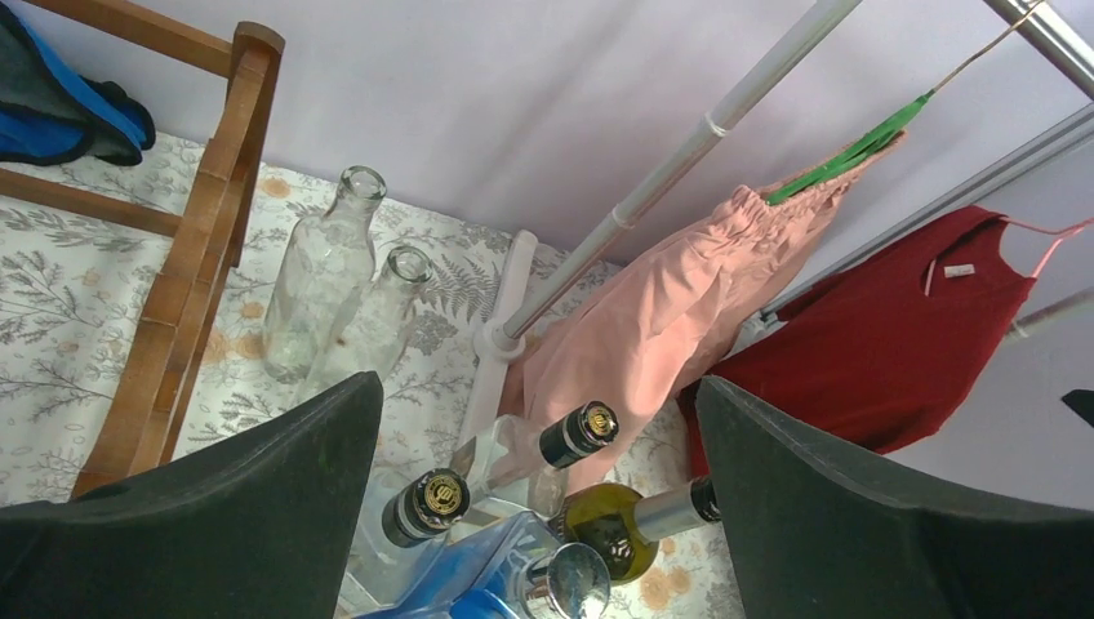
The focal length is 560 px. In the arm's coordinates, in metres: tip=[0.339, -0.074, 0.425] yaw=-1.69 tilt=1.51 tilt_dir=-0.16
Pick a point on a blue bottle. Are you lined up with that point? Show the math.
Blue bottle: pixel (511, 574)
Where the gripper would land if it went straight down: (280, 603)
Error right in the image ≈ 0.068 m
Error up in the image ≈ -0.017 m, ignoring height (the point only appears above the landing spot because of the viewpoint)
Image right, in the arm's axes = (cos(yaw), sin(yaw)) = (cos(-1.69), sin(-1.69)) = (-0.119, -0.993)
Image up, in the arm's axes = (-sin(yaw), cos(yaw)) = (0.993, -0.119)
Move = error right × image right + error up × image up = 0.068 × (-0.119, -0.993) + (-0.017) × (0.993, -0.119) = (-0.025, -0.066) m
Target = tip + move = (0.339, -0.074) + (-0.025, -0.066) = (0.314, -0.140) m
Distance to move = √((-0.025)² + (-0.066)²) = 0.071 m
Lined up (within 0.02 m)? 0.071 ≥ 0.02, so no
